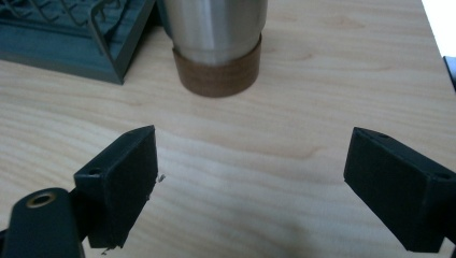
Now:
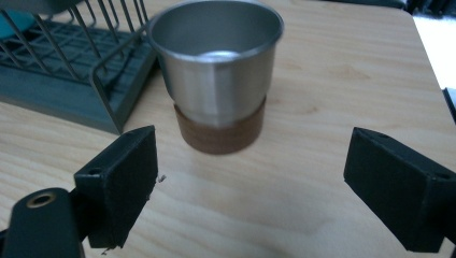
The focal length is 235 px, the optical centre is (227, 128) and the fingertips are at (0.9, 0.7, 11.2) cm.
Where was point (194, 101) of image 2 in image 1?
[191, 36]
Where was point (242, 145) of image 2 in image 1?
[240, 88]
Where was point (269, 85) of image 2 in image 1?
[264, 21]
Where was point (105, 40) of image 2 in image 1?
out of view
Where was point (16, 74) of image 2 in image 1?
[13, 31]
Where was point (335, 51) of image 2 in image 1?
[330, 3]
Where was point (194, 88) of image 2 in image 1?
[191, 19]
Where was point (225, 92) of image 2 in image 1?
[221, 23]
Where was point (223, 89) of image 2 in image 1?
[218, 19]
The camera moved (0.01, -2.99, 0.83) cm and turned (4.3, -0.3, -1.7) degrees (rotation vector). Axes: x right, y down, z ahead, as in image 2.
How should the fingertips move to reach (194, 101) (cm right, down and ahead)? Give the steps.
Same point in image 1: (191, 36)
Lens distortion: small
Corrected for the turn = (191, 36) rotated by (-4.3, 0.3, 1.7) degrees = (196, 55)
Disparity in y = 55 − 101 = -46 px
Pixels from centre = 55 − 128 = -73 px
Depth = (focal length × move down − pixels from centre × move ahead) ÷ disparity = (235 × (-2.99) − (-73) × 0.83) ÷ (-46) = (-702.65 − (-60.59)) ÷ (-46) = -642.06 ÷ (-46) = 14.0 cm
Right of the camera = (x − centre x) × depth ÷ focal length = (194 − 227) × 14.0 ÷ 235 = -2.0 cm
Down from the camera = (y − centre y) × depth ÷ focal length = (101 − 128) × 14.0 ÷ 235 = -1.6 cm
Offset = (right, down, depth) − fingertips = (-2.0, -1.6, 14.0) − (0.9, 0.7, 11.2) = (-2.9, -2.3, 2.8) cm
Between the fingers? no
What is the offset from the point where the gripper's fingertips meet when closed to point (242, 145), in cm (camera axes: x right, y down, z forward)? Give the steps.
Same point in image 1: (240, 88)
Lens distortion: small
Corrected for the turn = (240, 88) rotated by (-4.3, 0.3, 1.7) degrees = (242, 106)
Disparity in y = 106 − 145 = -39 px
Pixels from centre = 106 − 128 = -22 px
Depth = (focal length × move down − pixels from centre × move ahead) ÷ disparity = (235 × (-2.99) − (-22) × 0.83) ÷ (-39) = (-702.65 − (-18.26)) ÷ (-39) = -684.39 ÷ (-39) = 17.5 cm
Right of the camera = (x − centre x) × depth ÷ focal length = (242 − 227) × 17.5 ÷ 235 = 1.1 cm
Down from the camera = (y − centre y) × depth ÷ focal length = (145 − 128) × 17.5 ÷ 235 = 1.3 cm
Offset = (right, down, depth) − fingertips = (1.1, 1.3, 17.5) − (0.9, 0.7, 11.2) = (0.2, 0.6, 6.3) cm
Between the fingers? no
